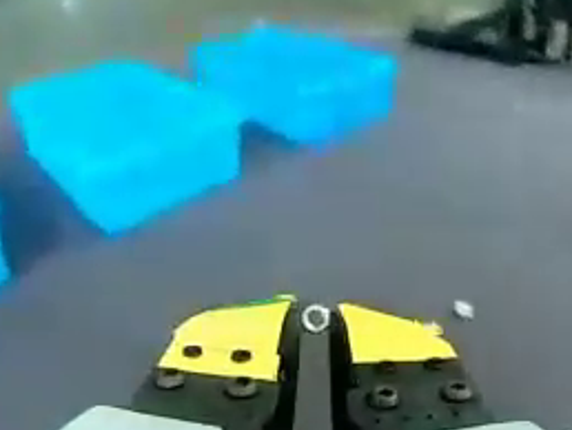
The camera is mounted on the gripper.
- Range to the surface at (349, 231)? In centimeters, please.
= 28.3
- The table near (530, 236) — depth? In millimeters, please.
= 270
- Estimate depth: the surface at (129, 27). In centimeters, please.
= 50.9
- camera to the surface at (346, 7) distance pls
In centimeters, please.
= 74.2
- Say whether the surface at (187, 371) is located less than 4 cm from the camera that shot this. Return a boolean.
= false
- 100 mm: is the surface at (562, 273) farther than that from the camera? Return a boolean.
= true
